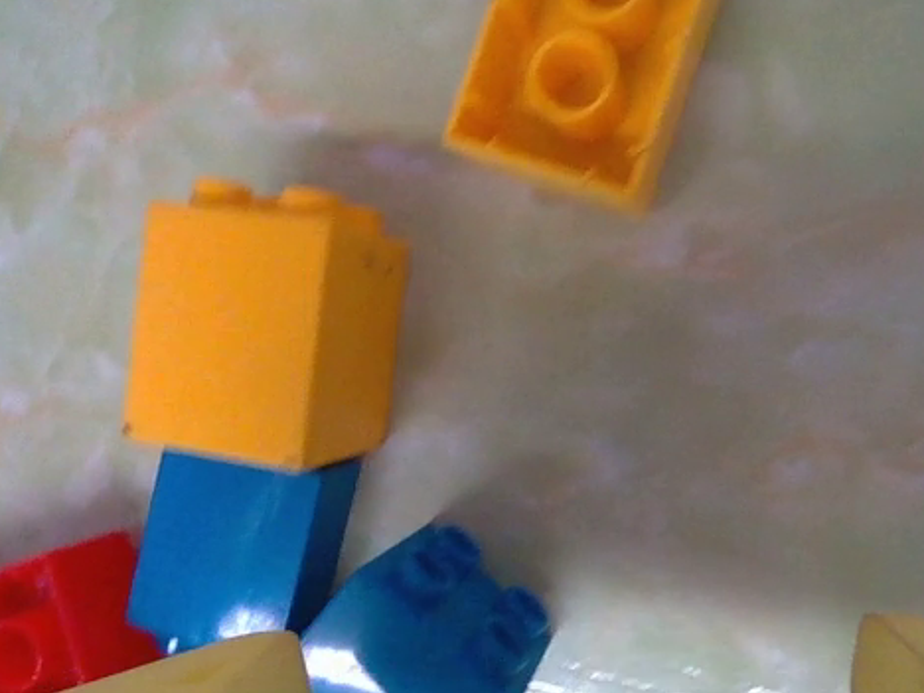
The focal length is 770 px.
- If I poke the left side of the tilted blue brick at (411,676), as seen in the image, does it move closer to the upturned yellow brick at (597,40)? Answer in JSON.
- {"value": "yes"}
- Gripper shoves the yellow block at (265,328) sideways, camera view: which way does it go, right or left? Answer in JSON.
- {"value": "left"}
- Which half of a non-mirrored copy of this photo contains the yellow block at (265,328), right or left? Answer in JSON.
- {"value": "left"}
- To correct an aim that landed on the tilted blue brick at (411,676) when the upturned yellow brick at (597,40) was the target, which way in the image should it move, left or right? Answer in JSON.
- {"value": "right"}
